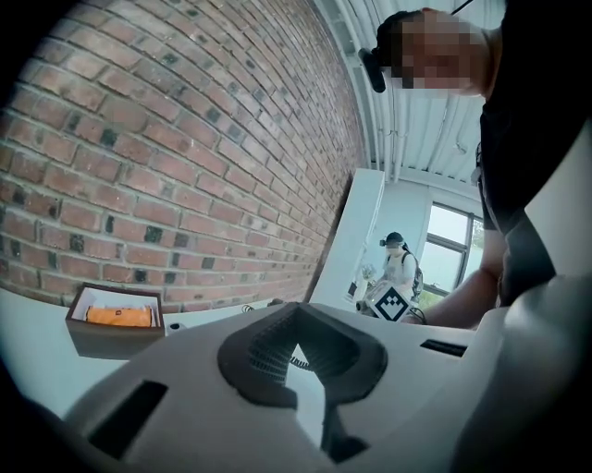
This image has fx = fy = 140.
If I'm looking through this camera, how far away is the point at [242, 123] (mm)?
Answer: 356 mm.
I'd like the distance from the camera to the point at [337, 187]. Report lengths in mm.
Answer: That's 1112 mm.
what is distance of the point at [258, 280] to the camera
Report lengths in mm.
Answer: Looks like 642 mm.
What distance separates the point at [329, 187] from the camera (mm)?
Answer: Looks like 991 mm.
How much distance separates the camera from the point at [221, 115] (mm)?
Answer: I'd estimate 298 mm.
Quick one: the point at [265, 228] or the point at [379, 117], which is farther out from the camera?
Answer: The point at [379, 117] is farther.
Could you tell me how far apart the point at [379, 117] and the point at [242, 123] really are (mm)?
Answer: My estimate is 1576 mm.
